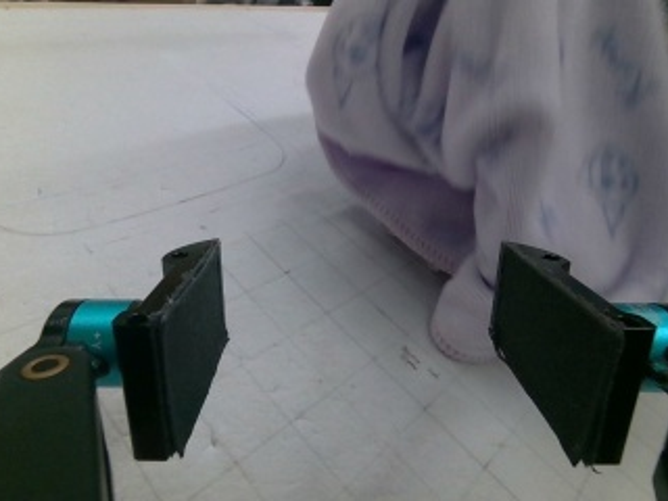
- the depth at the spot at pixel (x=558, y=261)?
- roughly 9.1 cm
- how far away is the spot at pixel (x=178, y=479) from the camera in this shot
- roughly 11.3 cm
- Figure out whether the spot at pixel (x=165, y=309) or the spot at pixel (x=468, y=335) is nearer the camera.
- the spot at pixel (x=165, y=309)
- The spot at pixel (x=406, y=370) is how far from the camera?
- roughly 16.0 cm
- Can you tell how far the spot at pixel (x=341, y=326) is from the camera?
- roughly 16.7 cm
- What's the distance between the spot at pixel (x=406, y=370) and the spot at pixel (x=558, y=261)?
- roughly 8.1 cm
- Please report the distance between the lens and the spot at pixel (x=53, y=88).
- roughly 23.3 cm
- I'd like to know the distance between the spot at pixel (x=165, y=309) and the spot at pixel (x=53, y=88).
- roughly 22.6 cm
